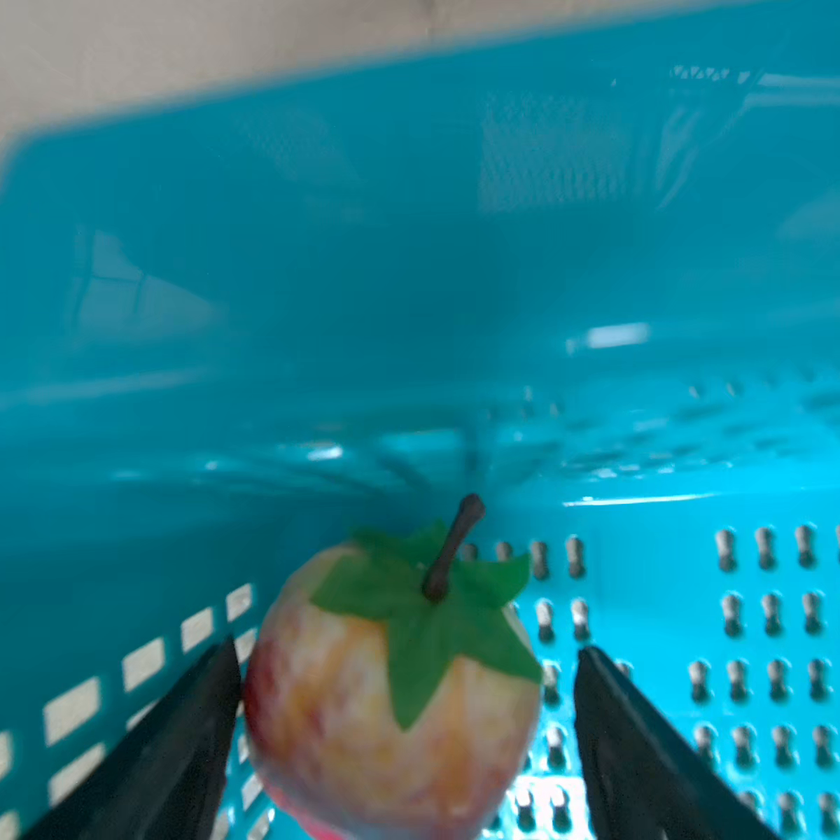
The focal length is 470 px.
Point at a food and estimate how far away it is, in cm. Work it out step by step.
Position in the image: (396, 675)
Edge pixels: (244, 694), (535, 659)
Apparent size = sqrt((535 - 244)^2 + (694 - 659)^2) = 293 px
Real size ≈ 5.3 cm
Distance = focal length * real size / apparent size = 470 * 5.3 / 293 = 8.5 cm
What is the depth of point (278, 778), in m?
0.08
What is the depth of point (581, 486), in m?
0.12
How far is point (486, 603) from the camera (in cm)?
9.1
